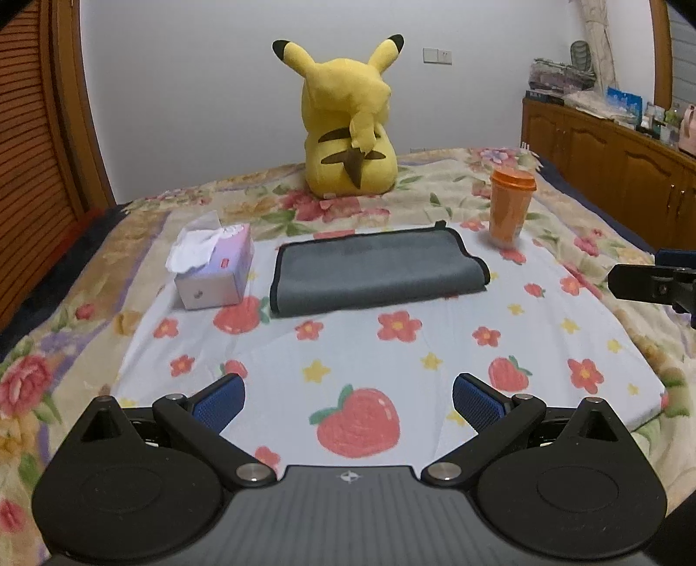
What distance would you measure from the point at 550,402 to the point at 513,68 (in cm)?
201.4

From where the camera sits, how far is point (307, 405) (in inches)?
11.98

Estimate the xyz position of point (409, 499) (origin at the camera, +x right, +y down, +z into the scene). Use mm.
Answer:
(11, 37, 52)

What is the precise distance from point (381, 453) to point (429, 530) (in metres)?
0.238

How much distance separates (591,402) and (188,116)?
1.882 meters

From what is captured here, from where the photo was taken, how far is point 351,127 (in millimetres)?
650

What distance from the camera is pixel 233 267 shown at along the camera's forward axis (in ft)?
1.343

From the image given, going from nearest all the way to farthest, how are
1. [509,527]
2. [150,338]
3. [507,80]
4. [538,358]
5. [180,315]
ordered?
[509,527], [538,358], [150,338], [180,315], [507,80]

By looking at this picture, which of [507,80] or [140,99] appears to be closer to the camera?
[140,99]

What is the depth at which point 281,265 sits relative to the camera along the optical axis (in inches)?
19.06

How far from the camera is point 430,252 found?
1.628 ft

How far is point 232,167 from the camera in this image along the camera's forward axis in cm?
159.2

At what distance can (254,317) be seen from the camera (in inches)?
16.17

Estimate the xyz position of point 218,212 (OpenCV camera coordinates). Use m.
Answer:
(-0.346, -0.232, 0.772)

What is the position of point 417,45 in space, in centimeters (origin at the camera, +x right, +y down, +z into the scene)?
(35.2, -136.7, 130.2)

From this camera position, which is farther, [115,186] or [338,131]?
[115,186]

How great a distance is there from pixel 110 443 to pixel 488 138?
7.009 ft

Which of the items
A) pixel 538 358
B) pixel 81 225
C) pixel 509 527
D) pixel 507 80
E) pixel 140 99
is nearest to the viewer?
pixel 509 527

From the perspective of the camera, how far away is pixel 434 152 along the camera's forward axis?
39.39 inches

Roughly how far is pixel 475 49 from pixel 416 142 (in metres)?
0.706

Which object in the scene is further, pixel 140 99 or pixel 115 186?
pixel 115 186

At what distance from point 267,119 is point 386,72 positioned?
0.681 m

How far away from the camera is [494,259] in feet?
1.633
